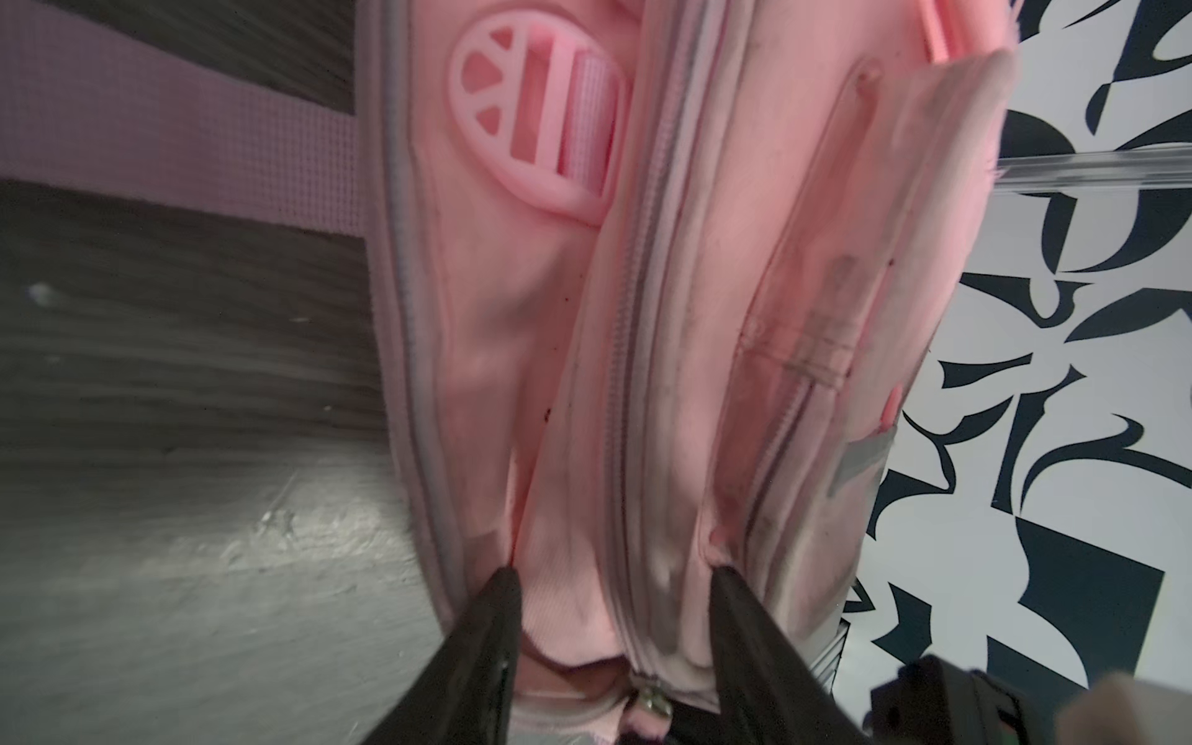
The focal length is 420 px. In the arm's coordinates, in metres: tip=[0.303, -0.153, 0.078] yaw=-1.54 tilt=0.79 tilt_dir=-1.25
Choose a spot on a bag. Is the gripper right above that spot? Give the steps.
Bag: pixel (677, 195)
Going straight down, the gripper lands at: (466, 482)
Error right in the picture ≈ 0.009 m
Error up in the picture ≈ 0.081 m
Picture right, in the arm's axes = (cos(yaw), sin(yaw)) = (cos(-1.54), sin(-1.54)) = (0.031, -1.000)
Picture up, in the arm's axes = (-sin(yaw), cos(yaw)) = (1.000, 0.031)
Move = error right × picture right + error up × picture up = 0.009 × (0.031, -1.000) + 0.081 × (1.000, 0.031) = (0.081, -0.006) m
Goal = tip + move = (0.303, -0.153) + (0.081, -0.006) = (0.384, -0.159) m
Length of the move = √(0.081² + (-0.006)²) = 0.081 m
Lined up (within 0.02 m)? 0.081 ≥ 0.02, so no
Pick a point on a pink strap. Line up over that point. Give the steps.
Pink strap: pixel (118, 120)
Going straight down, the gripper lands at: (466, 482)
Error right in the picture ≈ -0.058 m
Error up in the picture ≈ 0.093 m
Picture right, in the arm's axes = (cos(yaw), sin(yaw)) = (cos(-1.54), sin(-1.54)) = (0.031, -1.000)
Picture up, in the arm's axes = (-sin(yaw), cos(yaw)) = (1.000, 0.031)
Move = error right × picture right + error up × picture up = -0.058 × (0.031, -1.000) + 0.093 × (1.000, 0.031) = (0.091, 0.061) m
Goal = tip + move = (0.303, -0.153) + (0.091, 0.061) = (0.394, -0.092) m
Length of the move = √(0.091² + 0.061²) = 0.110 m
Already lined up (within 0.02 m)? 0.110 ≥ 0.02, so no
